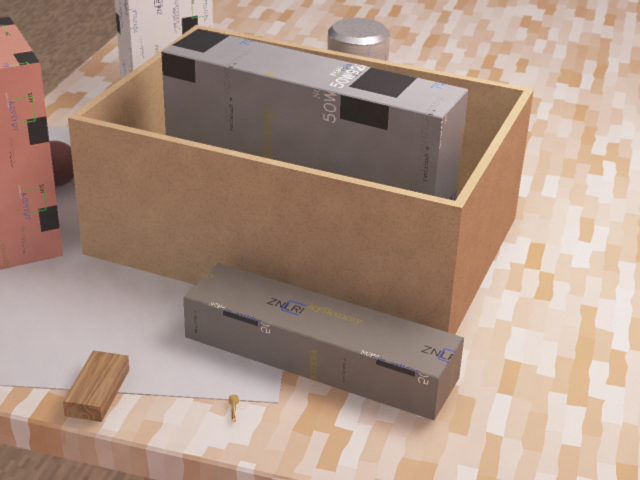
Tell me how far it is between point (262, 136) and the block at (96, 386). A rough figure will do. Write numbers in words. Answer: twenty-two centimetres
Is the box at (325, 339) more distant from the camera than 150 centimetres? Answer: no
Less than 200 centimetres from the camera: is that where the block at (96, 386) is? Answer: yes
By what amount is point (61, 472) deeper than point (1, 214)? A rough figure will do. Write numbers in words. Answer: one hundred twelve centimetres
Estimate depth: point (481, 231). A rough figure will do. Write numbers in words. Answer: eighty centimetres
